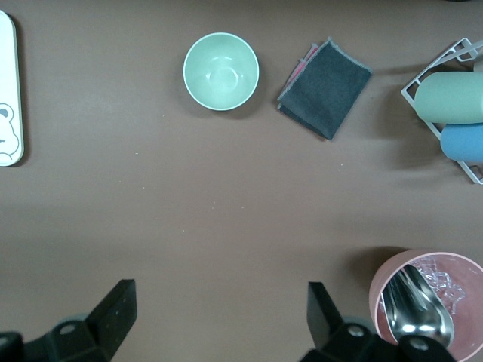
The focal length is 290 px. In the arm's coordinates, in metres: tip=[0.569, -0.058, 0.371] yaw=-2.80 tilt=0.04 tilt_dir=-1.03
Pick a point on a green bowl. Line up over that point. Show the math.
Green bowl: pixel (220, 68)
Spot straight below the gripper: (237, 198)
Error right in the image ≈ -0.025 m
Error up in the image ≈ 0.228 m
Image right, in the arm's axes = (cos(yaw), sin(yaw)) = (cos(-2.80), sin(-2.80)) = (-0.942, -0.335)
Image up, in the arm's axes = (-sin(yaw), cos(yaw)) = (0.335, -0.942)
Move = error right × image right + error up × image up = -0.025 × (-0.942, -0.335) + 0.228 × (0.335, -0.942) = (0.100, -0.206) m
Target = tip + move = (0.569, -0.058) + (0.100, -0.206) = (0.669, -0.264) m
Length of the move = √(0.100² + (-0.206)²) = 0.229 m
Already lined up (within 0.02 m)? 0.229 ≥ 0.02, so no
